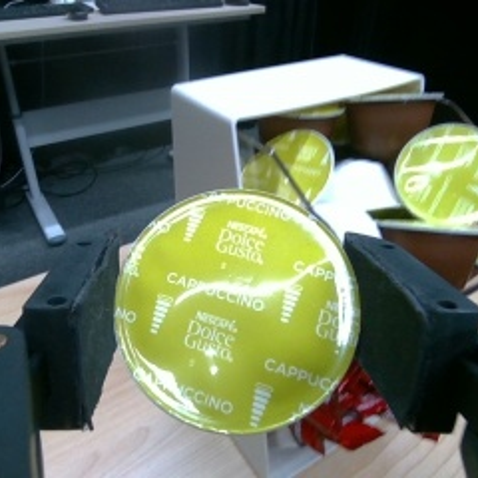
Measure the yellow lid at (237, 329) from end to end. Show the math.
True size ≈ 4.9 cm
Edge pixels: (237, 190), (237, 433)
Size in pixels = 433 - 190 = 243 px
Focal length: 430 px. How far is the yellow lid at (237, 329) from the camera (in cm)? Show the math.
Distance = focal length × true size / size in pixels = 430 × 4.9 / 243 = 8.7 cm
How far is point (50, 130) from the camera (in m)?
1.69
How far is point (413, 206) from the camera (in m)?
0.22
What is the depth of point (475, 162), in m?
0.22
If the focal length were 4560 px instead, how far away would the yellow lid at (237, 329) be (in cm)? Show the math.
Distance = focal length × true size / size in pixels = 4560 × 4.9 / 243 = 92.0 cm
